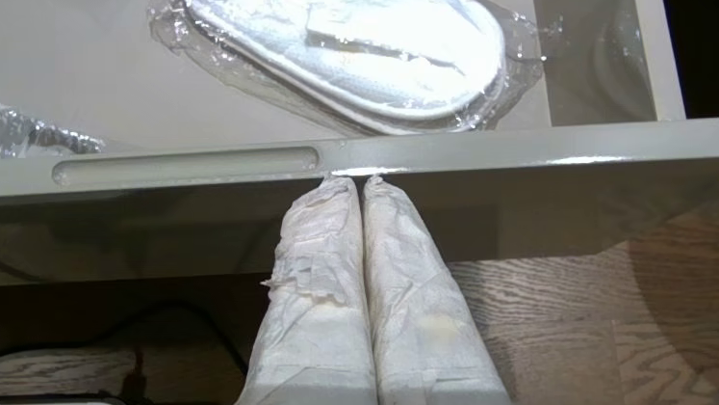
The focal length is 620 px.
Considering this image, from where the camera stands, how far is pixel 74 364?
810 mm

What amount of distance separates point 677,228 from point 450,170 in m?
0.735

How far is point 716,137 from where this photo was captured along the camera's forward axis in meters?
0.292

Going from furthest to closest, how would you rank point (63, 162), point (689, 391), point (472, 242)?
point (689, 391), point (472, 242), point (63, 162)

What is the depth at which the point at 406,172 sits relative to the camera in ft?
0.923

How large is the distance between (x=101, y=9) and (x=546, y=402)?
698 mm

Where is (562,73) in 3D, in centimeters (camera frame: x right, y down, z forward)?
(15.1, -9.5, 48.6)

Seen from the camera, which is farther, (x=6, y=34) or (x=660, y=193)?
(x=6, y=34)

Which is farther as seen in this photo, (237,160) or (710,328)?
(710,328)

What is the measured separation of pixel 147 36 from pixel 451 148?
352 mm

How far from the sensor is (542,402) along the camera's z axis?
2.687ft

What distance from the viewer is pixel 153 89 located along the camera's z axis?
0.517 metres

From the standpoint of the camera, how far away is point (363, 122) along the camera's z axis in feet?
1.602

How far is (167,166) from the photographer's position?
28.1cm

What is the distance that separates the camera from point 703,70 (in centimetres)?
96.6

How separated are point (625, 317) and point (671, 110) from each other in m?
0.569

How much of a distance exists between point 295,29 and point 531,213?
250 millimetres

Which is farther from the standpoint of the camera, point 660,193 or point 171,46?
point 171,46

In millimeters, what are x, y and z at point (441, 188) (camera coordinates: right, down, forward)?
(39, -6, 303)

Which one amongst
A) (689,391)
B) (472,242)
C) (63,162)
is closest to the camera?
(63,162)

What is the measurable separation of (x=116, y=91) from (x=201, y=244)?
220 mm

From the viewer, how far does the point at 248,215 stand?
1.053 feet

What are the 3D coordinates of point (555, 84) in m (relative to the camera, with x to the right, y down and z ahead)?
(0.150, -0.090, 0.499)
